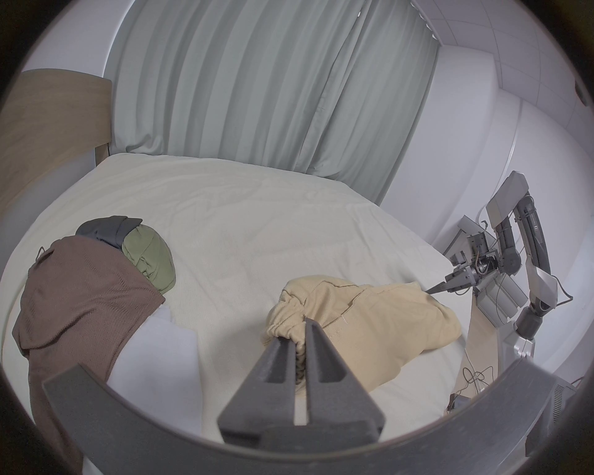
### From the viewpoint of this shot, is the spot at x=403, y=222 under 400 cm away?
yes

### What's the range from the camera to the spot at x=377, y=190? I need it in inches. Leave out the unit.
74.0

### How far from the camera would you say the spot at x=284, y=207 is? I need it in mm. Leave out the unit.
596

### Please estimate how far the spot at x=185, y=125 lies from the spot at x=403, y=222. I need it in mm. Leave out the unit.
2380

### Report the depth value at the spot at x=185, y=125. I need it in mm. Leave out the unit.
748

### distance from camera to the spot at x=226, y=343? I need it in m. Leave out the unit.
0.187

